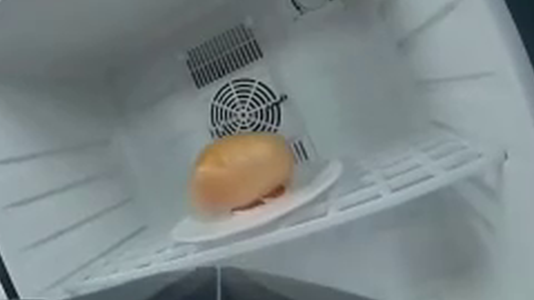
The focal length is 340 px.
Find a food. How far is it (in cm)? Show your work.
Pixel: (248, 170)
Endpoints: (191, 183), (295, 157)
Span in the image = √((295 − 191)² + (183 − 157)²) = 107 px
Actual span ≈ 8.8 cm
Distance from the camera = focal length × actual span / span in the image = 340 × 8.8 / 107 = 28.0 cm
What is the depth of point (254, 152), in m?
0.27
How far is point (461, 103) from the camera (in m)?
0.20
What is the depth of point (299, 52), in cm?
35.8
